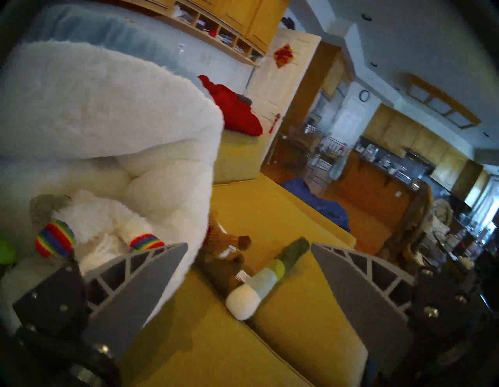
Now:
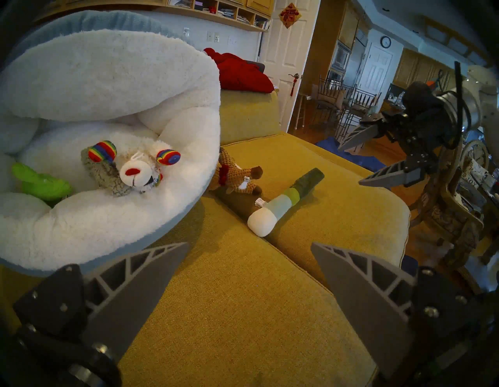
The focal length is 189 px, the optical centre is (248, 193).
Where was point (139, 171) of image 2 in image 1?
hidden
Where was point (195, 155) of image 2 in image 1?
[180, 231]
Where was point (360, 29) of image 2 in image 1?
[343, 81]
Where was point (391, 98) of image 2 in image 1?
[358, 149]
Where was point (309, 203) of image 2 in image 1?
[293, 276]
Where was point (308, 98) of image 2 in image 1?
[284, 137]
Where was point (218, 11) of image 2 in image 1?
[217, 35]
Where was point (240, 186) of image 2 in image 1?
[222, 254]
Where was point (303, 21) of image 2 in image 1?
[294, 65]
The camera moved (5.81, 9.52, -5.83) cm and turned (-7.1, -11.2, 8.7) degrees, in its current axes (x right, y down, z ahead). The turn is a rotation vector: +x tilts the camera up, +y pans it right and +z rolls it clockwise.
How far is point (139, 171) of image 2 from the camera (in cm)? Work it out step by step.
Same point in image 1: hidden, so can't triangulate
Depth by eye ≈ 23.3 cm
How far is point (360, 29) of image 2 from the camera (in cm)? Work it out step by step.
Same point in image 1: (343, 81)
Lens distortion: too large to triangulate
Depth by eye ≈ 302.5 cm
